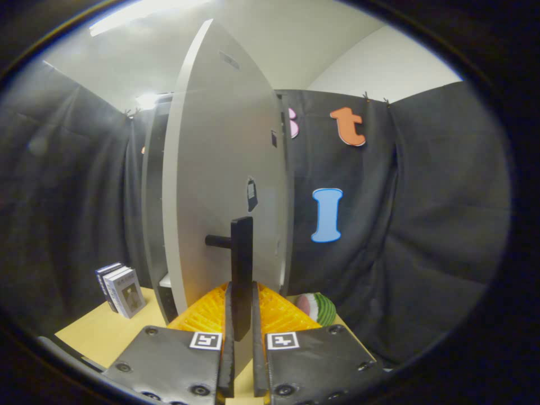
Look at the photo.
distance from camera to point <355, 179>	35.1 inches
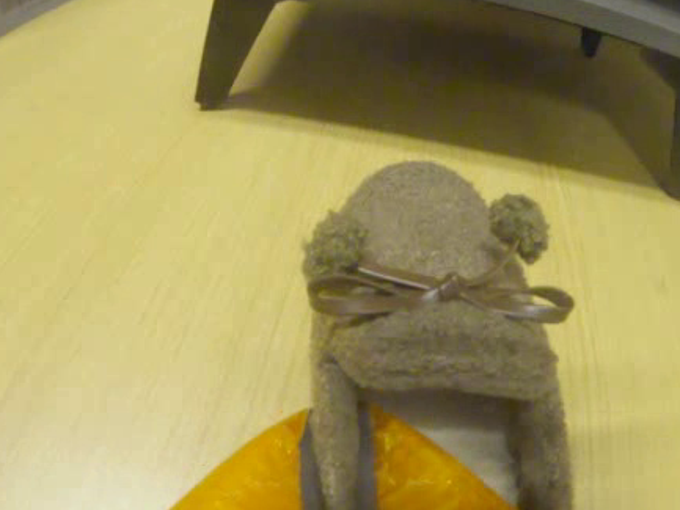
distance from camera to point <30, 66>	13.1 inches
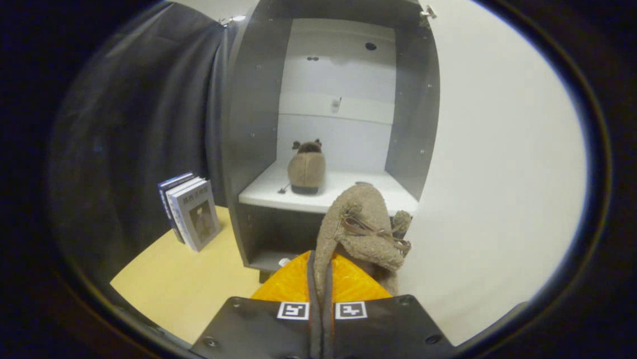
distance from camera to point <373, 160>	21.2 inches
